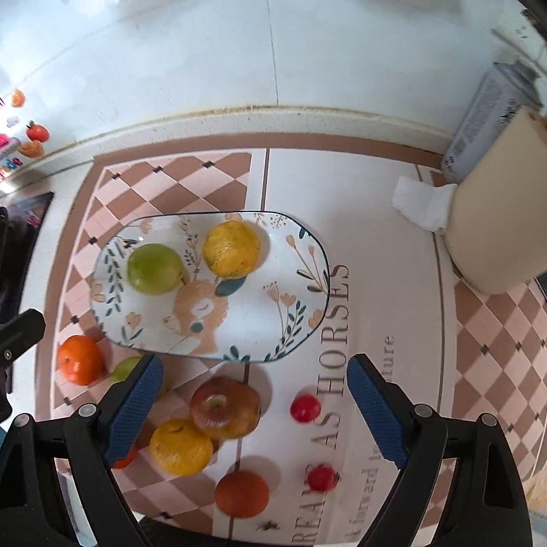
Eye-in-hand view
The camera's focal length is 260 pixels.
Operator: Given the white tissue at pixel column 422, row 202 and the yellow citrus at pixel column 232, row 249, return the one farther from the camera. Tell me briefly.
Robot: The white tissue sits farther back.
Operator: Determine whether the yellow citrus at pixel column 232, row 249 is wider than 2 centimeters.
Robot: Yes
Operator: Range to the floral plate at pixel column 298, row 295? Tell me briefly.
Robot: Approximately 26.3 centimeters.
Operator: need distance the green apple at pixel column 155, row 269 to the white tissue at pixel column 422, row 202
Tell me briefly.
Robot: Estimated: 33.2 centimeters.
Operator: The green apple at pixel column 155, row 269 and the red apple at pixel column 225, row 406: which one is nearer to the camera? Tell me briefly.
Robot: Pretty sure it's the red apple.
